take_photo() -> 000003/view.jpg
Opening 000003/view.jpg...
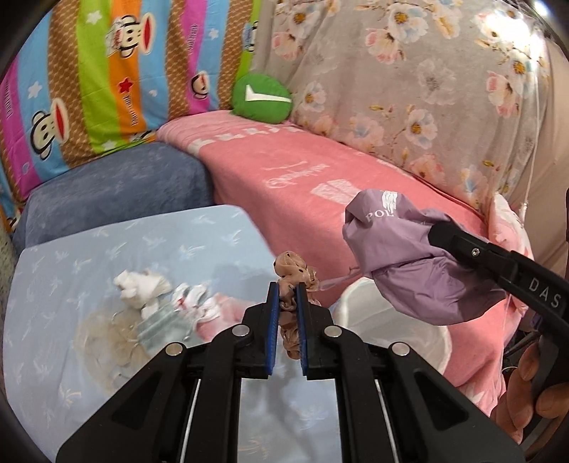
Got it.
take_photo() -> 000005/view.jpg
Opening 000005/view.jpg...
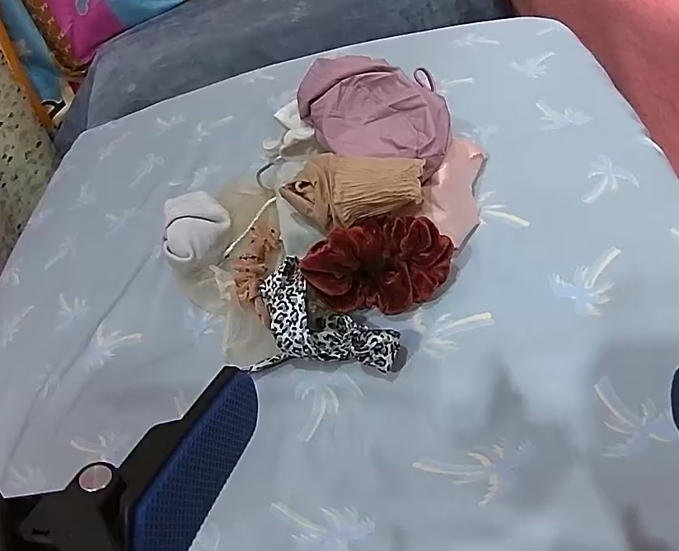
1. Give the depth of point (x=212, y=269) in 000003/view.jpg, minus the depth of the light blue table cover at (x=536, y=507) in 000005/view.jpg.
6.4 inches
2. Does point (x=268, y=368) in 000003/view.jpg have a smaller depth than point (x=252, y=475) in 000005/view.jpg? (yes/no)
Yes
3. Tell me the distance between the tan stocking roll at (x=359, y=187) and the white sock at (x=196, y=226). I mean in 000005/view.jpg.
5.5 inches
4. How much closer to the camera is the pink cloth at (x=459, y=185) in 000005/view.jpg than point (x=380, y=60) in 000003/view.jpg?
14.8 inches
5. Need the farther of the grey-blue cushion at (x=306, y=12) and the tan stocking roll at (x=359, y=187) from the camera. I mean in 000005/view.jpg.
The grey-blue cushion
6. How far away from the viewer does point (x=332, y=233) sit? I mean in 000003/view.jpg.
18.8 inches
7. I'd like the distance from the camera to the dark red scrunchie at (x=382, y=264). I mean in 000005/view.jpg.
11.6 inches
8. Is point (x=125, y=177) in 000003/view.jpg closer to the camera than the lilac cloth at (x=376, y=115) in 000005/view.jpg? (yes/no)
No
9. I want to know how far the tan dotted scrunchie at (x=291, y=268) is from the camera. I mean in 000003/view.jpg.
5.5 inches
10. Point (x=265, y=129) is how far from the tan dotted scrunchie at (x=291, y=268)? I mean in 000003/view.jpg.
38.3 inches
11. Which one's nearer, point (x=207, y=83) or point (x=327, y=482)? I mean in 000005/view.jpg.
Point (x=327, y=482)
